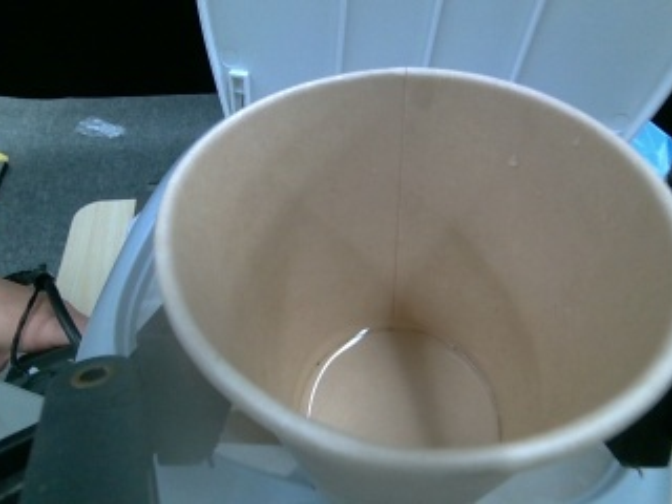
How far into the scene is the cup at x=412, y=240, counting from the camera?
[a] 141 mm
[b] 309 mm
a
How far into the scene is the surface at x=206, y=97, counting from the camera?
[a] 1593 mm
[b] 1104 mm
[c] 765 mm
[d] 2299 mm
a
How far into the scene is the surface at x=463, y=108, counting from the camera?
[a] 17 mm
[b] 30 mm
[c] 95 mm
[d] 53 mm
c
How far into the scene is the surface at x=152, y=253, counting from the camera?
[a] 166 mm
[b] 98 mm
a
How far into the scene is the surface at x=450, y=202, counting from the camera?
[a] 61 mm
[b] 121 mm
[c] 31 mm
b
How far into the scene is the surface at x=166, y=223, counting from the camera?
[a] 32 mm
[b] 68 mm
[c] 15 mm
b
